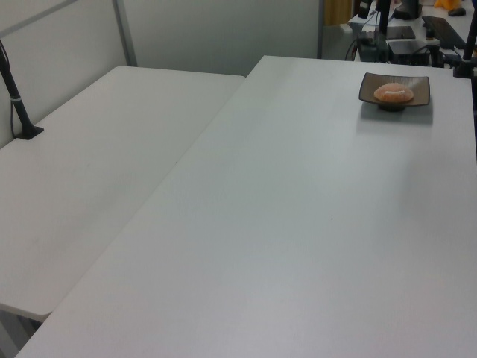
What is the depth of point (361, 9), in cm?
104.9
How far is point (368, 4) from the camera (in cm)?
104.0
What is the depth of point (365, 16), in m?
1.06
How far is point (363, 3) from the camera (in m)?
1.04
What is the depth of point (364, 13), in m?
1.05
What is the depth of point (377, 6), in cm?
112.0
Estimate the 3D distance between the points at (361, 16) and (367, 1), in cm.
3.5
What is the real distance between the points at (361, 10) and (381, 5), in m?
0.10
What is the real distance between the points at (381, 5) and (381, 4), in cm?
0.3
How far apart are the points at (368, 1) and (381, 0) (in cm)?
10.0
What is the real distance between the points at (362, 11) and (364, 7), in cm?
1.0
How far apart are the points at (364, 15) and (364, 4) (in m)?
0.02
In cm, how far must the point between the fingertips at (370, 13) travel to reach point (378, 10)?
4.2
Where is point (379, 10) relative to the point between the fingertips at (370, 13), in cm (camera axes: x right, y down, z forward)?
3.0, -1.7, 2.6
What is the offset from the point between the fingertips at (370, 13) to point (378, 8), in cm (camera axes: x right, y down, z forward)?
2.6, -2.2, 2.6
